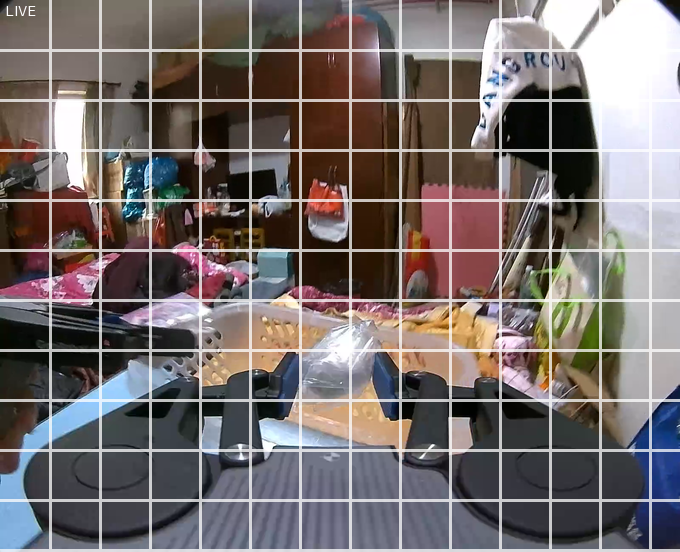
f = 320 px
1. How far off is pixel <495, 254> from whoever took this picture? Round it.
2.4 metres
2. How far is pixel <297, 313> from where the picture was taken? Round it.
0.3 metres
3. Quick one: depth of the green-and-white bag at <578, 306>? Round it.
0.6 metres
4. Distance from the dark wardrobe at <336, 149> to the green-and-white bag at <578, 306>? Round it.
2.1 metres
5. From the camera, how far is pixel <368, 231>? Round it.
2.4 metres
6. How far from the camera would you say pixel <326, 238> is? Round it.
2.5 metres
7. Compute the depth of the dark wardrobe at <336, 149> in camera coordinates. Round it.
2.3 metres
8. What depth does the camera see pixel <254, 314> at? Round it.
0.4 metres
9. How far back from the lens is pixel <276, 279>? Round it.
2.6 metres
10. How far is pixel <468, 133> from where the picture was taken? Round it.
2.3 metres
